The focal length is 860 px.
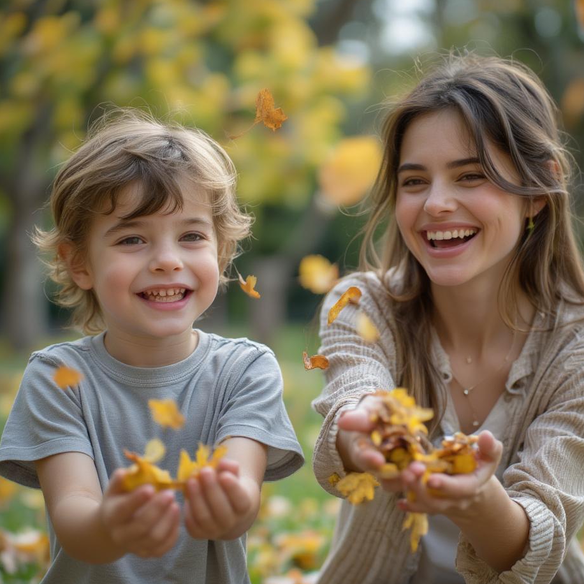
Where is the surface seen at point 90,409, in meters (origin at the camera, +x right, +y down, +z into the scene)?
(-0.44, 0.26, 1.91)

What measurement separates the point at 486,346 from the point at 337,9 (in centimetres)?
749

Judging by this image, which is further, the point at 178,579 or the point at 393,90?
the point at 393,90

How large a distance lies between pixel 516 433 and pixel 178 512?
1046 mm

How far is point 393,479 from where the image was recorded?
1.59 m

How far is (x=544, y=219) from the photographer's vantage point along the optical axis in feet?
7.59

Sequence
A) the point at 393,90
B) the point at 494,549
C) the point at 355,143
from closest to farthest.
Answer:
1. the point at 494,549
2. the point at 393,90
3. the point at 355,143

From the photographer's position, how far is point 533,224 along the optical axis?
2.29 metres

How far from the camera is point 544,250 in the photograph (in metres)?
2.30

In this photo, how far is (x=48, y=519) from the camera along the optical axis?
2.02m

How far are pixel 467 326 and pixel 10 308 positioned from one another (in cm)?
957

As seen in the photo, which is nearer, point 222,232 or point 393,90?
point 222,232

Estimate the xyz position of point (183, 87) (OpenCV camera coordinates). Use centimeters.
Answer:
(-86, -161, 683)

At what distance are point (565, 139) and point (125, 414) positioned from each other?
6.00 ft

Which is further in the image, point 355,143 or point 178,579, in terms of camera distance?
point 355,143

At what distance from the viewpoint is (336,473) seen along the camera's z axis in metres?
1.93

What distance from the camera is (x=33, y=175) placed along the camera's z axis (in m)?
9.84

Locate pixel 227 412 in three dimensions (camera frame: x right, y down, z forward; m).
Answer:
(-0.14, 0.27, 1.93)

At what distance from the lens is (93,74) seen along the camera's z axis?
633cm

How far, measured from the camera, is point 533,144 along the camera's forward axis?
2211 millimetres

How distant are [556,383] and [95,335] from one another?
3.84 feet

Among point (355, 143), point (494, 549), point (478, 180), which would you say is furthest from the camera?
point (355, 143)

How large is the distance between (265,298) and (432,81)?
10612 mm
